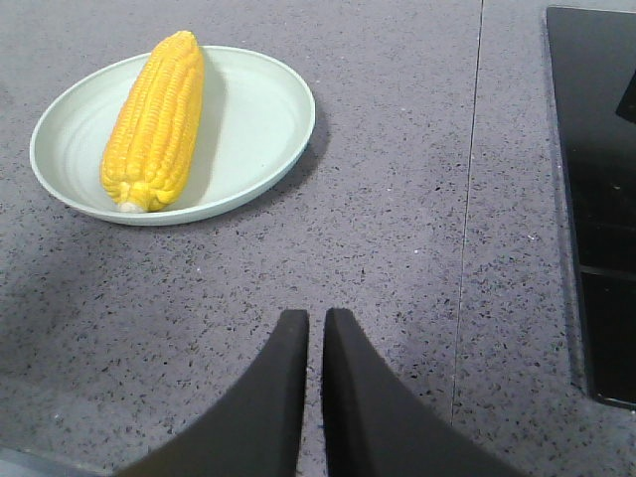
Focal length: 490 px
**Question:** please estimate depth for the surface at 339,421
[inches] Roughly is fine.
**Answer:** 3 in.

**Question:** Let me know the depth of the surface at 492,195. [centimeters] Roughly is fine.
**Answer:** 32 cm.

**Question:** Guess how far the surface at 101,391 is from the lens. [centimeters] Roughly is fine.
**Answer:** 24 cm.

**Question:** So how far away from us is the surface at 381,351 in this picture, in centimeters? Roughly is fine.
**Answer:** 25 cm.

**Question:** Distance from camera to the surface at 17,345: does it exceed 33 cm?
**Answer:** No.

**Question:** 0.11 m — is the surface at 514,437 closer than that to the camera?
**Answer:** No.

